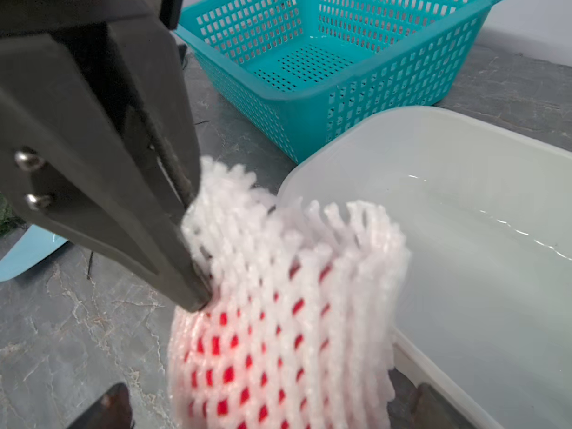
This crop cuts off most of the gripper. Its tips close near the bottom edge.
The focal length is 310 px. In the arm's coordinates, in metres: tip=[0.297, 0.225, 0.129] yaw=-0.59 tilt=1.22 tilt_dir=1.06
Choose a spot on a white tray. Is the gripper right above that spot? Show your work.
White tray: pixel (555, 310)
Where the gripper would land: (269, 404)
Offset right in the picture ≈ 0.157 m
Offset up in the picture ≈ 0.070 m
Picture right, in the arm's axes = (cos(yaw), sin(yaw)) = (cos(-0.59), sin(-0.59)) = (0.831, -0.556)
Picture up, in the arm's axes = (-sin(yaw), cos(yaw)) = (0.556, 0.831)
Move = offset right × picture right + offset up × picture up = 0.157 × (0.831, -0.556) + 0.070 × (0.556, 0.831) = (0.169, -0.029) m
Target = tip + move = (0.297, 0.225) + (0.169, -0.029) = (0.466, 0.196) m
Distance to move = √(0.169² + (-0.029)²) = 0.171 m
Lined up (within 0.02 m)? 0.171 ≥ 0.02, so no
